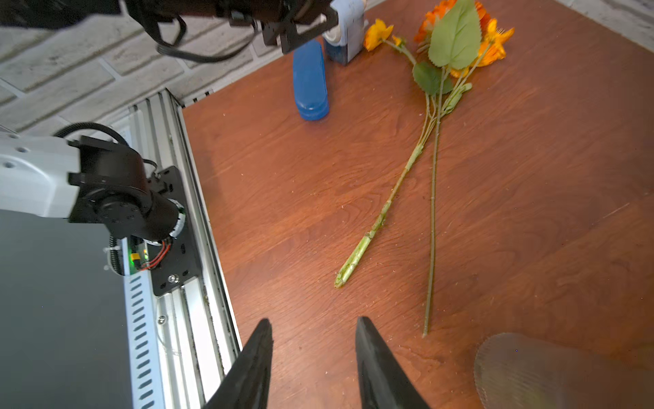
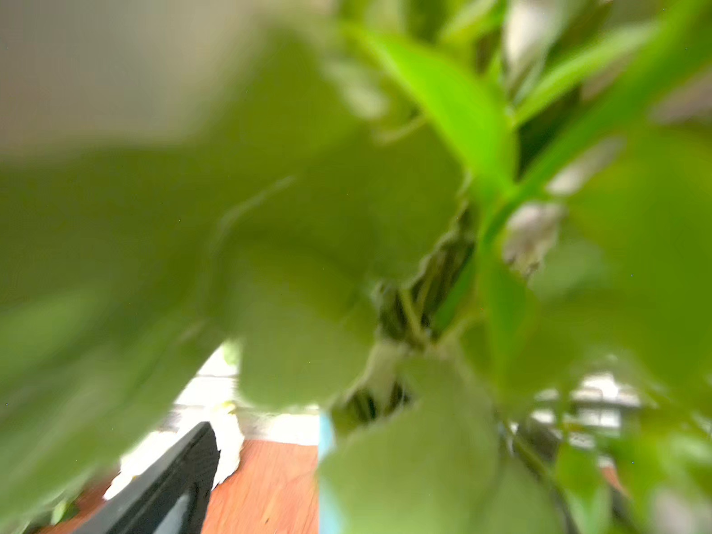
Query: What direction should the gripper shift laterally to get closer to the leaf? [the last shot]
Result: right
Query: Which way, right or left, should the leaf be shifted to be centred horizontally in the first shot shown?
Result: left
